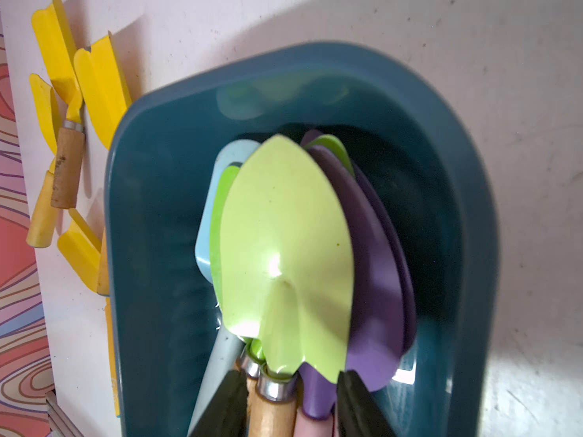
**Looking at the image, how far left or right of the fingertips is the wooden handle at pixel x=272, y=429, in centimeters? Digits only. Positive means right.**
-1.2

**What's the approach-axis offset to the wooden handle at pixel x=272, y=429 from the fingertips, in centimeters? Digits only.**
0.6

